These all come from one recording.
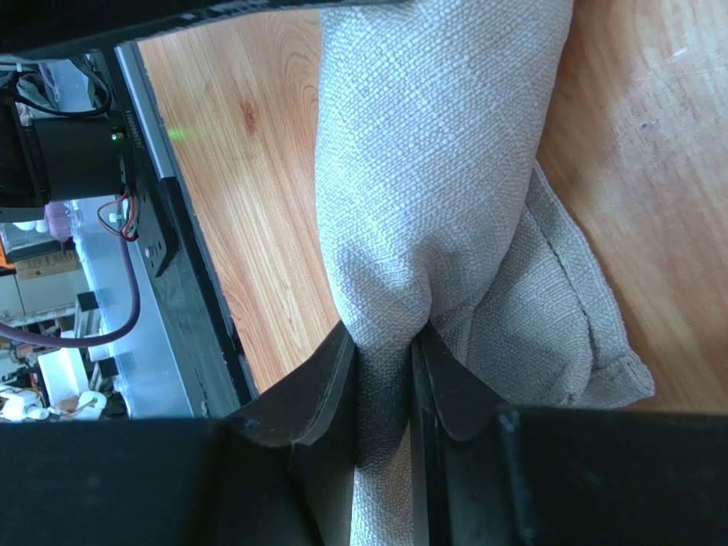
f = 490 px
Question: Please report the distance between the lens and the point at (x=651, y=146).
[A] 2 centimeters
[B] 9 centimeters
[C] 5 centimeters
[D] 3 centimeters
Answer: B

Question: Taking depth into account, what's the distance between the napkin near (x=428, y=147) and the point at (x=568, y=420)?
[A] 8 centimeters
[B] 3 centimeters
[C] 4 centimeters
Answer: A

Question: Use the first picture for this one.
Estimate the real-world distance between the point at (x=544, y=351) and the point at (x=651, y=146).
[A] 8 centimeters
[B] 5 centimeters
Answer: B

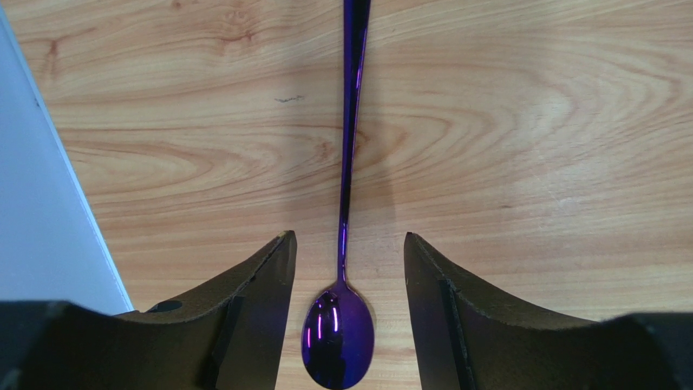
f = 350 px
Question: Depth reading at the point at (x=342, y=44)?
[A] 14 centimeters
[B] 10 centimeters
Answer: A

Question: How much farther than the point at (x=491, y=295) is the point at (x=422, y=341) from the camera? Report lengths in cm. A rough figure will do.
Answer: 3 centimeters

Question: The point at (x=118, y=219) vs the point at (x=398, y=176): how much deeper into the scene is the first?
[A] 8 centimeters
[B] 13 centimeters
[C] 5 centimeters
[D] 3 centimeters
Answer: D

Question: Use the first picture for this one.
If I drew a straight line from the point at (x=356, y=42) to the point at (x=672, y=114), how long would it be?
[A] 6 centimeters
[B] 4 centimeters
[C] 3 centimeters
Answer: A

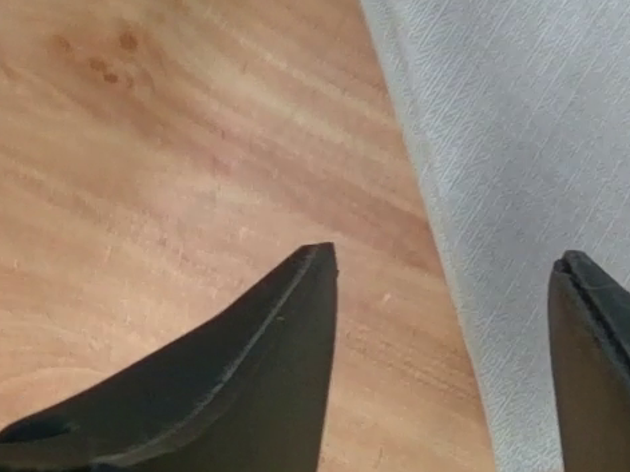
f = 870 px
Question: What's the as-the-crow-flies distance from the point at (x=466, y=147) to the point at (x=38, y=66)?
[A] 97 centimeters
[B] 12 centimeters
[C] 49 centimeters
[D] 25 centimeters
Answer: B

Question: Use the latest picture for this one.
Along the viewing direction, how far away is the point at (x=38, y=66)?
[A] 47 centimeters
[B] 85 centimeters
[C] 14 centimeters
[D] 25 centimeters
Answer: D

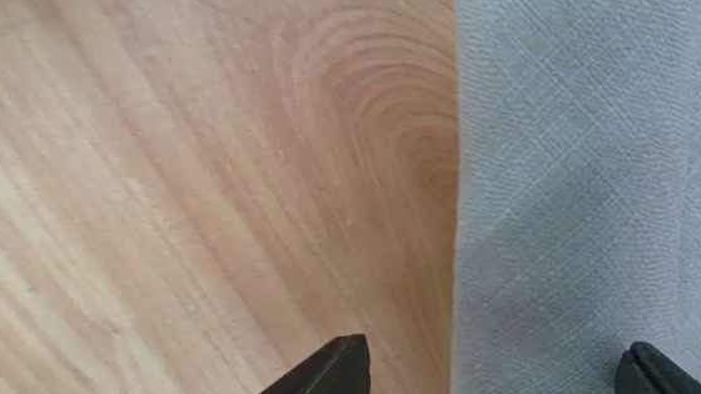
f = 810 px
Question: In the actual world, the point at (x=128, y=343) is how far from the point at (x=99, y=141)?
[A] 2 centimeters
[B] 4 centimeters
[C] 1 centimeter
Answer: B

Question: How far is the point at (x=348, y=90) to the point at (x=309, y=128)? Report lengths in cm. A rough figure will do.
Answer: 1 centimeter

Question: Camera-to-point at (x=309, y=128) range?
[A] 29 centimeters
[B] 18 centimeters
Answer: B

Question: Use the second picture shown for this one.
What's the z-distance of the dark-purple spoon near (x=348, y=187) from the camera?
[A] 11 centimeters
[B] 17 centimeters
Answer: B

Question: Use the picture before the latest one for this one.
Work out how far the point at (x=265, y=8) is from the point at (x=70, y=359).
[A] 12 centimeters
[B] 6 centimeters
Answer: A

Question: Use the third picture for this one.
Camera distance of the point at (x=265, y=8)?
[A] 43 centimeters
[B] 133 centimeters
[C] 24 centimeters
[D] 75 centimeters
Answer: C

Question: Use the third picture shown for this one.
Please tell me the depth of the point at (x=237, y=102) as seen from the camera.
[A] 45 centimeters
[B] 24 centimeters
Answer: B

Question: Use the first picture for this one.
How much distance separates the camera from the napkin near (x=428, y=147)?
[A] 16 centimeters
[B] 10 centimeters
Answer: B

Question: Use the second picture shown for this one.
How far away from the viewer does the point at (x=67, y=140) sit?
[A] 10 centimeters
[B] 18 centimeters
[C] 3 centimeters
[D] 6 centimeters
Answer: B

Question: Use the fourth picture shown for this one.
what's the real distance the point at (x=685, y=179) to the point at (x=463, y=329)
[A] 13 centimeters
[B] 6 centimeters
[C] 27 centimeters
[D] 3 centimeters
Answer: B

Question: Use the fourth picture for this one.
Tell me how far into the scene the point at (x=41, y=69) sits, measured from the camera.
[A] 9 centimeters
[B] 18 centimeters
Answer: B

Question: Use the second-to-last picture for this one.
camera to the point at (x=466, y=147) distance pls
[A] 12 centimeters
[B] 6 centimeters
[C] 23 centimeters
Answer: C

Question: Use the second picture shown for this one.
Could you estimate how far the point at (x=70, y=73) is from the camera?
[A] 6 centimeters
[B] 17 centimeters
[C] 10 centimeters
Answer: B

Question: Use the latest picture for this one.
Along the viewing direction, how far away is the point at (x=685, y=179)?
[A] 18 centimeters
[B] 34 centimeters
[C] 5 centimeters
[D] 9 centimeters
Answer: A

